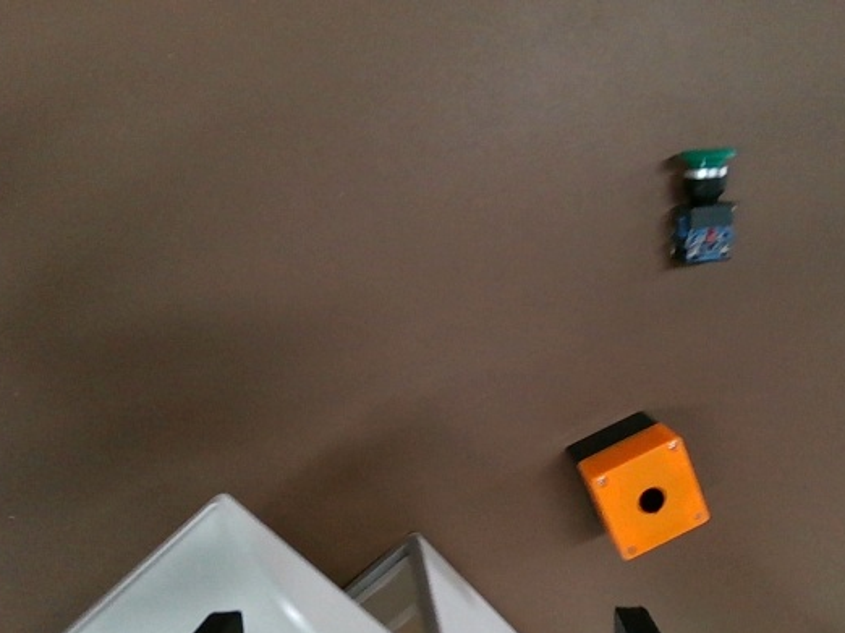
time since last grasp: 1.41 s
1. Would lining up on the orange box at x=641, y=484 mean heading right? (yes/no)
yes
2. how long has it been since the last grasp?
1.41 s
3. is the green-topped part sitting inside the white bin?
no, it's on the brown surface
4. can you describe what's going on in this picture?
a plain brown surface is seen from above, with an orange and black box that has a round hole in it and a separate green-topped button part lying nearby. at the bottom there are parts of a white bin and another light-coloured container, along with dark gripper tips poking in at the edge.
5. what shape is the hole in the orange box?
round
